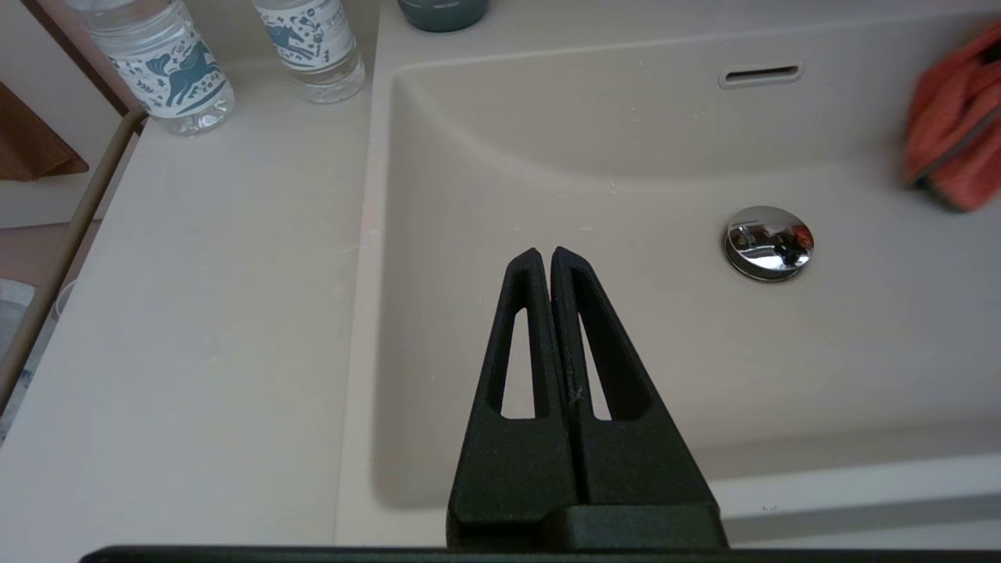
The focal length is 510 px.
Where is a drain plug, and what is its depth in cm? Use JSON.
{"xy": [769, 243], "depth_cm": 33.5}
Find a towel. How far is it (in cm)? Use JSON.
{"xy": [950, 148], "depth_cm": 32.0}
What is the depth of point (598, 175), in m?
0.388
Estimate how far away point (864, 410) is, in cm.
28.0
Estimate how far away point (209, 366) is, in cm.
31.1
